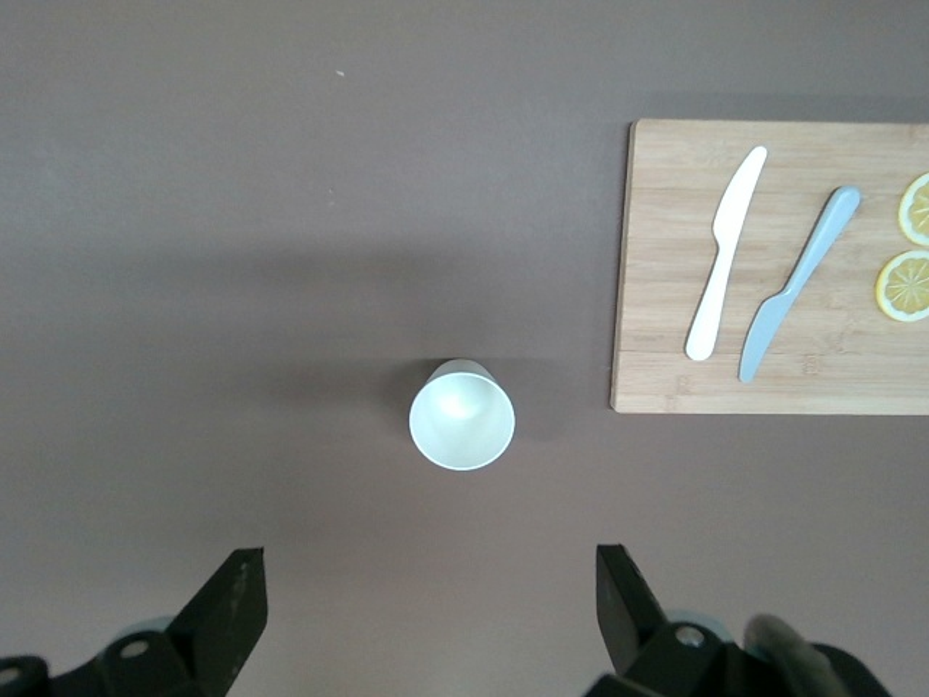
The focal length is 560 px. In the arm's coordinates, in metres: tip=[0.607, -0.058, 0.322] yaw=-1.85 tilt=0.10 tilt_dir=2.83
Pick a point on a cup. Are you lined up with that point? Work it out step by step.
Cup: at (462, 420)
Going straight down, the gripper lands at: (451, 340)
Offset right in the image ≈ 0.007 m
Offset up in the image ≈ -0.066 m
Image right, in the arm's axes = (cos(yaw), sin(yaw)) = (cos(-1.85), sin(-1.85)) = (-0.276, -0.961)
Image up, in the arm's axes = (-sin(yaw), cos(yaw)) = (0.961, -0.276)
Move = offset right * image right + offset up * image up = 0.007 * (-0.276, -0.961) + (-0.066) * (0.961, -0.276) = (-0.065, 0.011) m
New position = tip + move = (0.607, -0.058) + (-0.065, 0.011) = (0.542, -0.047) m
Distance to move = sqrt((-0.065)^2 + 0.011^2) = 0.066 m
Lined up (within 0.02 m)? 0.066 >= 0.02, so no
